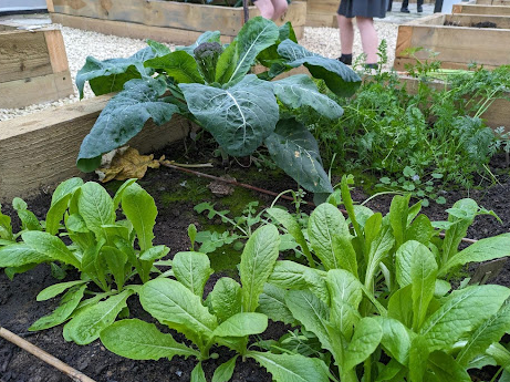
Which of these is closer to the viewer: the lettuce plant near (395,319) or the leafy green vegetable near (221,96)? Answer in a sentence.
The lettuce plant is nearer.
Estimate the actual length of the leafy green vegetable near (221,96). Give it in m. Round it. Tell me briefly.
Maybe 0.6m.
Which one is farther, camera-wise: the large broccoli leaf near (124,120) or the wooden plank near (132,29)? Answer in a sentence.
That would be the wooden plank.
